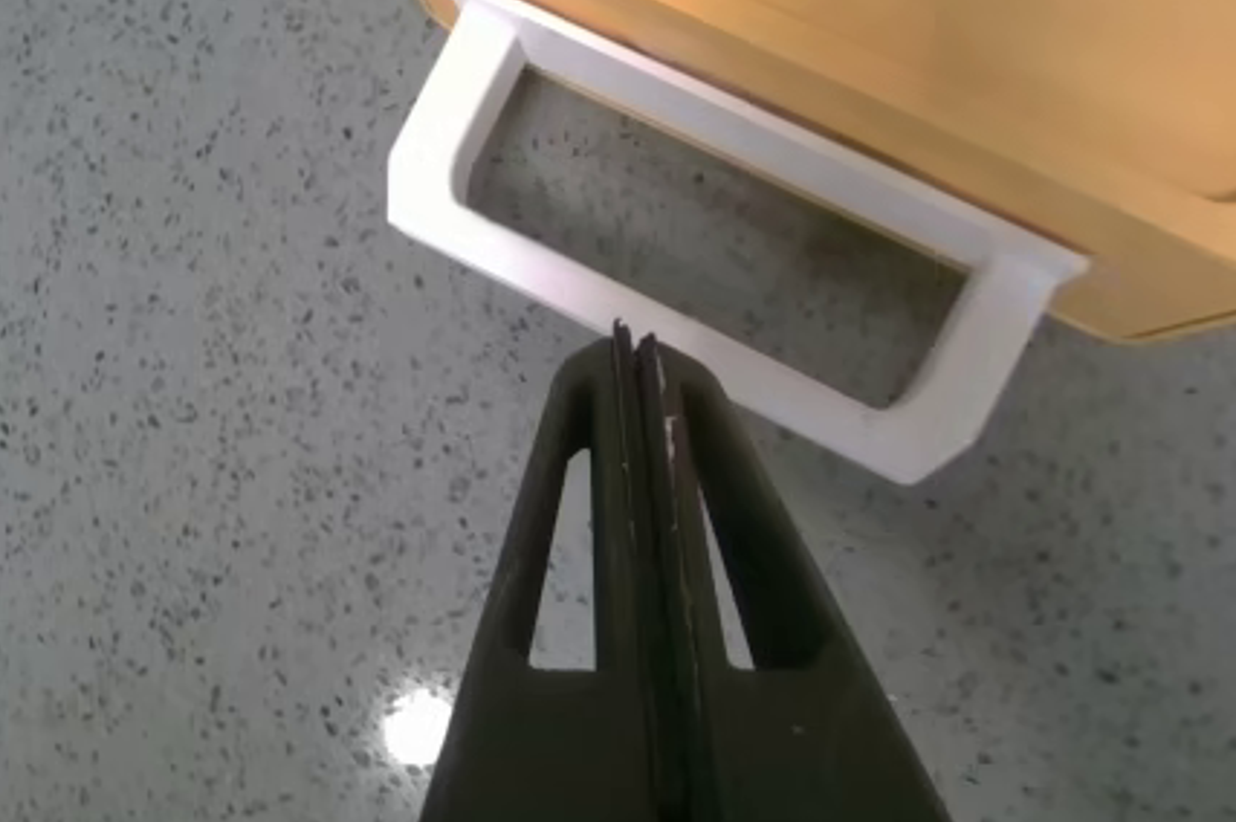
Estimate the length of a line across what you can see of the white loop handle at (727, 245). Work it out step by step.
Physical span ≈ 14.5 cm
Edge pixels: (421, 99), (1007, 378)
Span in the image = √((1007 − 421)² + (378 − 99)²) = 649 px
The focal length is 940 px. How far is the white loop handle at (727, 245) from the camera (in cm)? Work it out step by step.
Distance from the camera = focal length × physical span ÷ span in the image = 940 × 14.5 ÷ 649 = 21.0 cm
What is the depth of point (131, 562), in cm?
26.9
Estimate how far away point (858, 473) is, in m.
0.243
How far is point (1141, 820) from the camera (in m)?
0.229
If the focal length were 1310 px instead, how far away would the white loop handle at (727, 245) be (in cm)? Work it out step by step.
Distance from the camera = focal length × physical span ÷ span in the image = 1310 × 14.5 ÷ 649 = 29.3 cm
